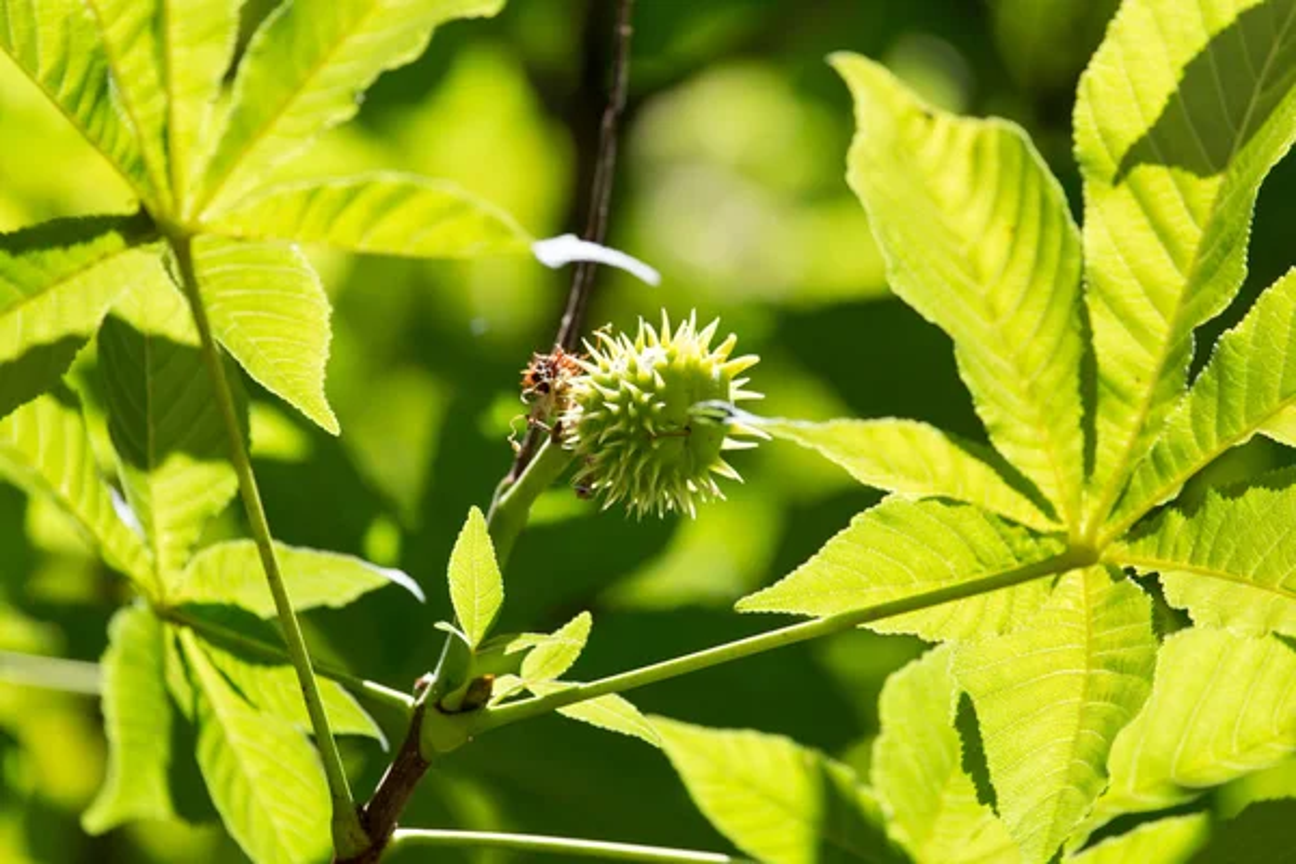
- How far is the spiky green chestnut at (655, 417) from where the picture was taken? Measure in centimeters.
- 54.2 centimeters
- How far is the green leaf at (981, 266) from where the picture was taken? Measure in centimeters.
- 46.6 centimeters
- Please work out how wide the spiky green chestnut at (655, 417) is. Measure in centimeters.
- 4.9 centimeters
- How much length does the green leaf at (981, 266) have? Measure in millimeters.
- 106 millimeters
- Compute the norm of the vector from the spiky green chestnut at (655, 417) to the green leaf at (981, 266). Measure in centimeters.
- 10.8 centimeters
